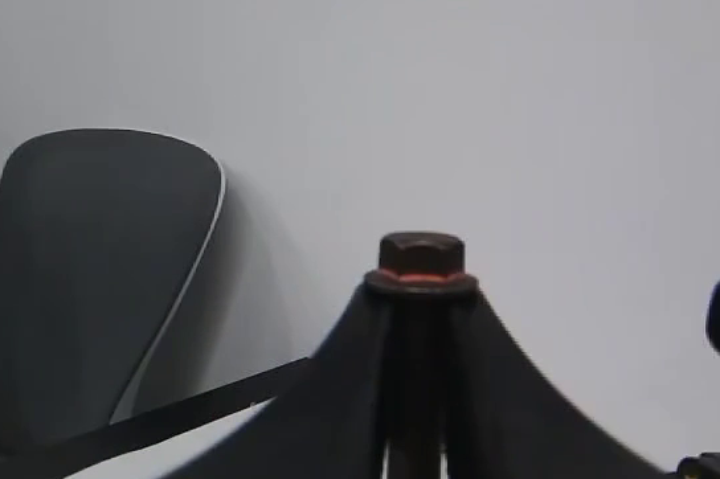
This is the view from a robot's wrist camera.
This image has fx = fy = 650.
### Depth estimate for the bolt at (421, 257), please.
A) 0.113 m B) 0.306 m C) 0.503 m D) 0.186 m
A) 0.113 m

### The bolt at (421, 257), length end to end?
0.015 m

